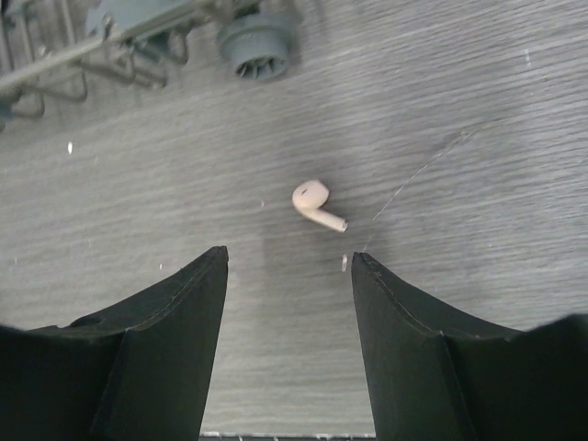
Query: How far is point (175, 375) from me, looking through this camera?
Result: 88 mm
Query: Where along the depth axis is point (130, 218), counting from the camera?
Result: 219 mm
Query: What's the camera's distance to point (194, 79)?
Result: 200 mm
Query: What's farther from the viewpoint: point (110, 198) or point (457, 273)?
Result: point (110, 198)
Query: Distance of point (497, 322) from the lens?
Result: 171 mm
